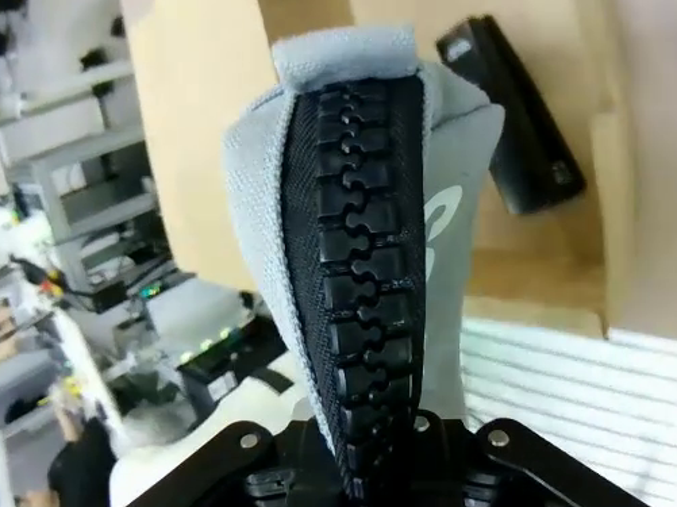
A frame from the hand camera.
What's the camera depth reading for pixel 229,111 in cm? No need to be exact. Spell it out. thirty-three centimetres
What's the camera depth reading for pixel 208,207 in cm? No need to be exact. Spell it out. thirty-nine centimetres
What's the camera depth reading for pixel 22,333 in cm? No need to be exact. Spell it out. two hundred thirty centimetres
What's the camera depth reading for pixel 103,260 in cm? No need to be exact. Spell it out. one hundred ninety-one centimetres
What's the camera depth reading for pixel 247,314 in cm? No need to be exact. Spell it out. two hundred twenty-two centimetres
What's the camera depth reading for pixel 565,264 in cm? No need to be exact. Spell it out. twenty-nine centimetres
From this vantage point, how far off is pixel 462,192 in cm? No need to be exact. Spell it out. twelve centimetres
